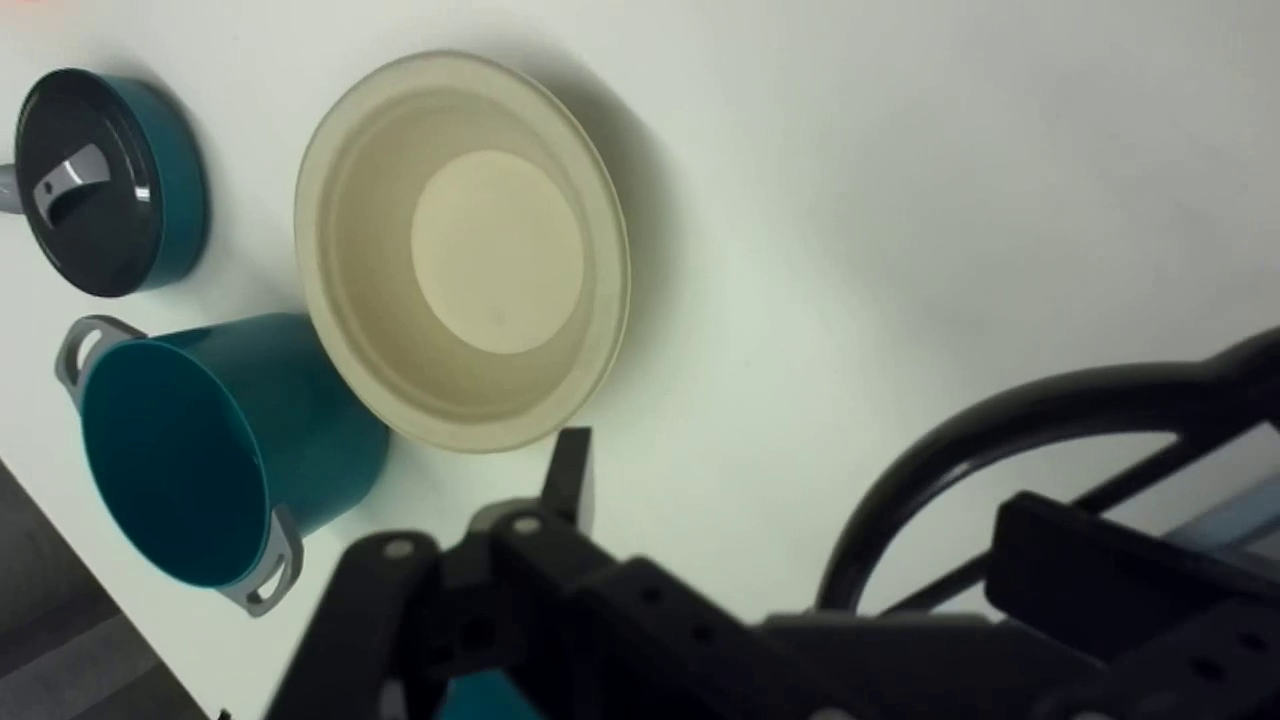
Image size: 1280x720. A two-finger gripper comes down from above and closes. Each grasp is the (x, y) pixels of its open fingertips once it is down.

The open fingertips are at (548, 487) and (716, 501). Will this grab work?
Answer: No

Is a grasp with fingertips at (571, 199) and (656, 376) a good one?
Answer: No

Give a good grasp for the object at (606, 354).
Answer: [[440, 39], [470, 173]]

